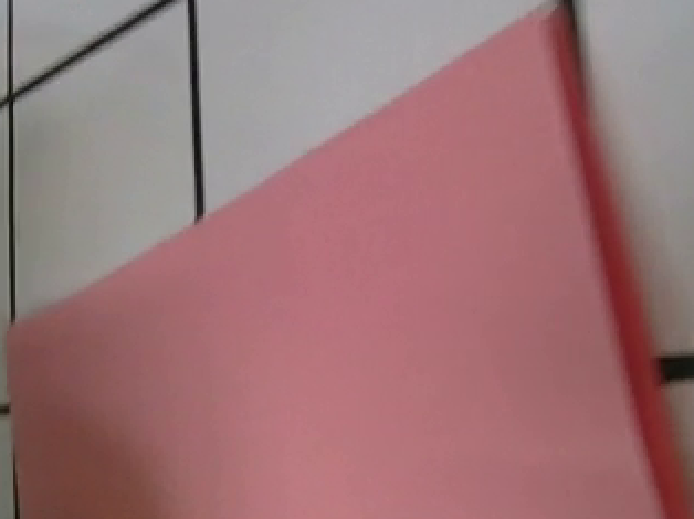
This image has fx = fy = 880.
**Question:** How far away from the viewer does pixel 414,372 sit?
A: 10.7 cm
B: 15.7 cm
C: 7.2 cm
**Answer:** B

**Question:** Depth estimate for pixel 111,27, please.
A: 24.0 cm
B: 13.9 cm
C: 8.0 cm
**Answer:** A

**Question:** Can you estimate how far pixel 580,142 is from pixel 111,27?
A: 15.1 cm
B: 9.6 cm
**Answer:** A

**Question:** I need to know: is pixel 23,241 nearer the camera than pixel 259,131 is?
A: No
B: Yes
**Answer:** A

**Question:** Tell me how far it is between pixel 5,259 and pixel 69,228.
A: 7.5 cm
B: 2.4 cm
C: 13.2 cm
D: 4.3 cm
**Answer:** D

